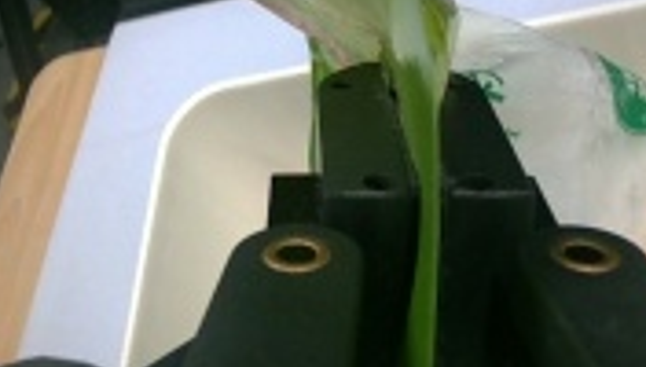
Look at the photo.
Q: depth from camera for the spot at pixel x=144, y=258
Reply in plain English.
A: Looking through the camera, the spot at pixel x=144, y=258 is about 0.278 meters away.
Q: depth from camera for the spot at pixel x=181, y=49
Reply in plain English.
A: Looking through the camera, the spot at pixel x=181, y=49 is about 0.467 meters away.
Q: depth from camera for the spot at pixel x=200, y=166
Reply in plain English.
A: Looking through the camera, the spot at pixel x=200, y=166 is about 0.309 meters away.
